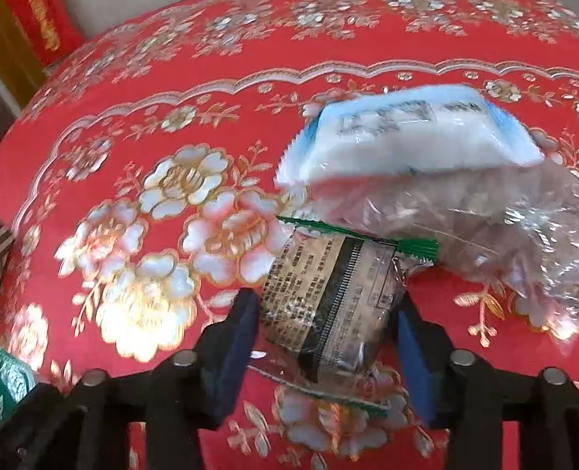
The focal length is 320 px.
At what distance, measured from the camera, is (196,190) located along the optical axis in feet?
0.585

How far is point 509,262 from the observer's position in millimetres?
98

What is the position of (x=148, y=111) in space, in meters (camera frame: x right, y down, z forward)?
(-0.119, -0.098, 0.235)

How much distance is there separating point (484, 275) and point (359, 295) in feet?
0.181

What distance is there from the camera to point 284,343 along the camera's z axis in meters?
0.107

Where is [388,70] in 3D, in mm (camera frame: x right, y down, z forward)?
(68, -116, 200)

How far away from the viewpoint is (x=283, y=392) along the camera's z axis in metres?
0.117

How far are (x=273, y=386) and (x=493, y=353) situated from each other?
0.089m

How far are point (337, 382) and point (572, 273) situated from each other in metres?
0.093

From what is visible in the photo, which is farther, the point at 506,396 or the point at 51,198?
the point at 51,198

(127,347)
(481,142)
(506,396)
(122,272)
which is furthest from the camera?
(122,272)

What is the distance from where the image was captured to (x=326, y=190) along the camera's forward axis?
0.112 metres

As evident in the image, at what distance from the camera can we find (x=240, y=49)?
25.6 cm

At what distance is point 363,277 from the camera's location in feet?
0.356

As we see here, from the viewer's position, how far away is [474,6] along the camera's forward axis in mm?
242

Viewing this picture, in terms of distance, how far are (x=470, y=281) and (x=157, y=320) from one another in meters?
0.143

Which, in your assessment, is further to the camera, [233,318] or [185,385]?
[233,318]

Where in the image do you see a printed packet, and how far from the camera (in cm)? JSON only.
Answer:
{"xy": [332, 304], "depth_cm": 10.7}
